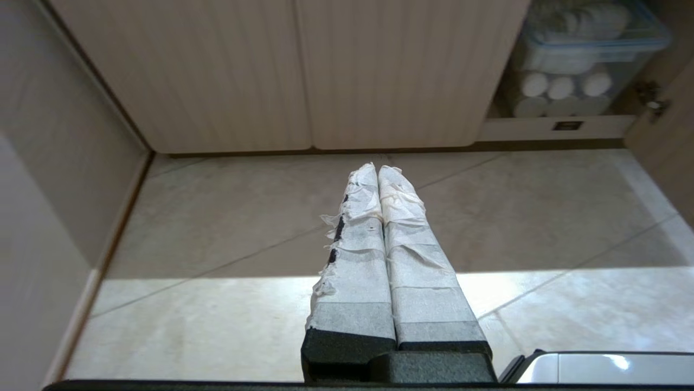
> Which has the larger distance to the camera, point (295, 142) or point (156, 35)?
point (295, 142)
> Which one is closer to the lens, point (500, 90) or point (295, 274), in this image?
point (295, 274)
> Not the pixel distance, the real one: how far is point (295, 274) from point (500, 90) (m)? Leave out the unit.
0.729
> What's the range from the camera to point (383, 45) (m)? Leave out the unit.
0.687
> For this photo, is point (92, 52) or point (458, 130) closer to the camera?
point (92, 52)
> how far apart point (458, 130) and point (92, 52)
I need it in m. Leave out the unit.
0.820
